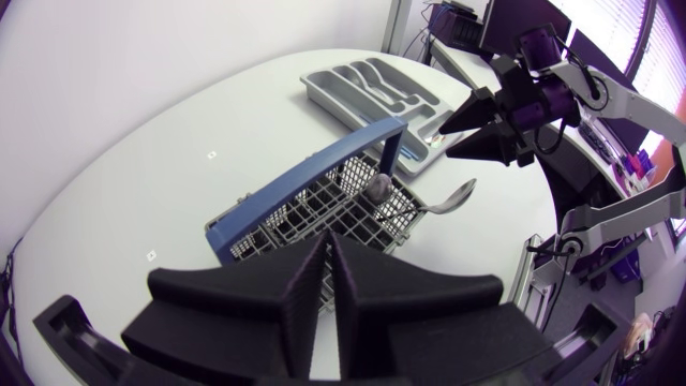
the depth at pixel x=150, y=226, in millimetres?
337 millimetres
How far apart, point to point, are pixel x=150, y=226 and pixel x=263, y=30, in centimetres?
63.9 centimetres
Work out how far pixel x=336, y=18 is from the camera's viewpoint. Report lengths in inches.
33.3 inches
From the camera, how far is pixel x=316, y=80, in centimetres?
59.4 centimetres
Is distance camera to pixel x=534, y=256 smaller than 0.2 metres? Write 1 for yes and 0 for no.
0
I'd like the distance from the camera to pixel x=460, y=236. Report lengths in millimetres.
387 millimetres
